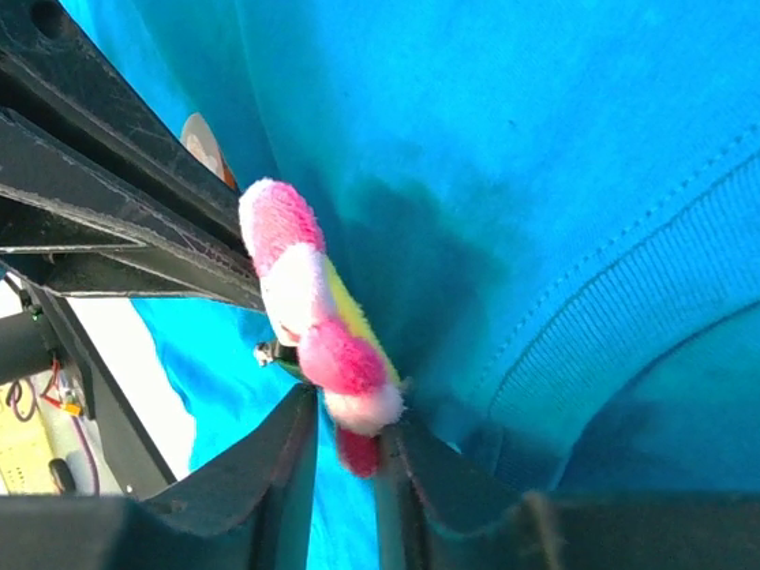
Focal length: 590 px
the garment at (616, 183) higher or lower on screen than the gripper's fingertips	higher
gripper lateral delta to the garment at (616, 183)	4.4 cm to the right
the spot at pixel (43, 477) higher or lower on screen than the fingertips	lower
